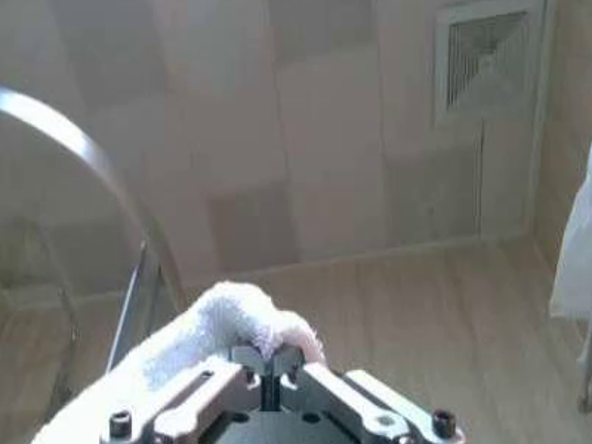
Compare the point at (588, 308) with the point at (434, 176): which one is closer to the camera? Answer in JSON.
=> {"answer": "point at (588, 308)"}
i need the depth for the point at (62, 25)
Give it in centimeters. Answer in JSON.
=> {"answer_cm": 134}
Give me the direct distance from the point at (434, 176) to the point at (456, 130). Give it in centimeters. Answer in JSON.
=> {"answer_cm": 13}
Give me the depth of the point at (144, 56). Give it in centimeters. Answer in JSON.
=> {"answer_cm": 139}
